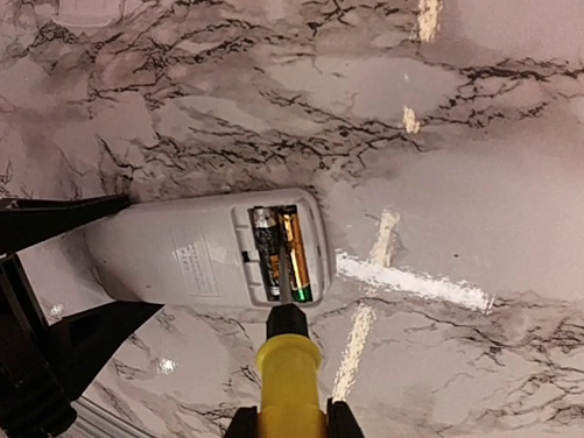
Operator: Roughly how far is the spot at pixel 175,168 from the spot at pixel 167,315 in the actual scene (centimeters)?
Robot: roughly 9.4 cm
Operator: distance from camera to the spot at pixel 296,90 (centimeters)?
Robot: roughly 15.7 cm
Operator: Is it the spot at pixel 223,15 or the spot at pixel 13,58 that's farther from the camera?
Robot: the spot at pixel 13,58
Operator: When you look at this photo, can you tell me which of the two, the spot at pixel 167,315 or the spot at pixel 261,76, is positioned farther away from the camera that took it?
Robot: the spot at pixel 167,315
Operator: In the actual world, the spot at pixel 261,76 is how far from the spot at pixel 223,15 (centimeters)?
Robot: roughly 3.2 cm
